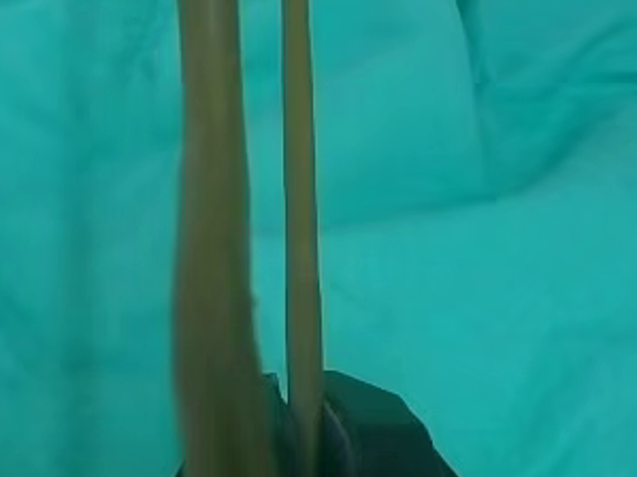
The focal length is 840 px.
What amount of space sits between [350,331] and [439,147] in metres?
0.052

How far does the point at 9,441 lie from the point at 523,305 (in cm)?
10.3

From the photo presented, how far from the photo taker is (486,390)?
0.522 feet

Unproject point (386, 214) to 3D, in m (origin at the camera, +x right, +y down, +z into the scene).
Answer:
(0.013, -0.005, 0.175)

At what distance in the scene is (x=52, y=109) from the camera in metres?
0.196

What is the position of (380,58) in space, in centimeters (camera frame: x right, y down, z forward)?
(1.3, -4.0, 19.4)

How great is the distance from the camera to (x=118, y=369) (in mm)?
167

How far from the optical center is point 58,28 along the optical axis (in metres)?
0.208

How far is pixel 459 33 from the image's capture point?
20.5 centimetres

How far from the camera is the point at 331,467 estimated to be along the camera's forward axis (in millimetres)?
74

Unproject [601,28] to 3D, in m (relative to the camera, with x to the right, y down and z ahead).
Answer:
(0.071, -0.053, 0.228)

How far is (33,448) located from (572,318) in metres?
0.108

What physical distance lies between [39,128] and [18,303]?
0.146 feet

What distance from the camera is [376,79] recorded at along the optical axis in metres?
0.191

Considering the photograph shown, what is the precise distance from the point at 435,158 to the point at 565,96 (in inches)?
2.02

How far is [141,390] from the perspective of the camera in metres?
0.165

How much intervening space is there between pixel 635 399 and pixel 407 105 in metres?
0.077

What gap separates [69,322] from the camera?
0.171 meters
